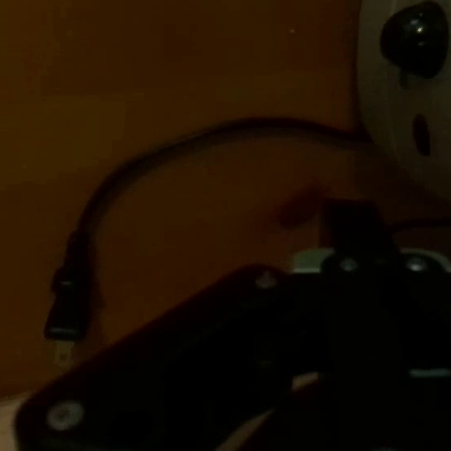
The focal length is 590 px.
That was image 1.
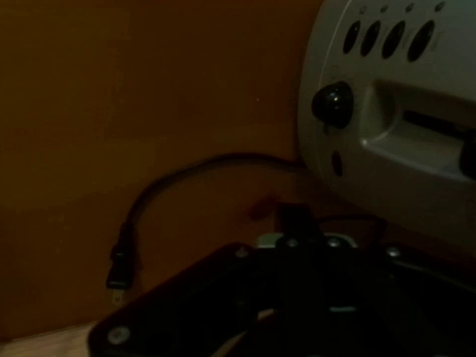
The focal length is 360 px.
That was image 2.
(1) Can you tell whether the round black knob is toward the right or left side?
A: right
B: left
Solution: A
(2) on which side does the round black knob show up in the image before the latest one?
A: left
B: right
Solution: B
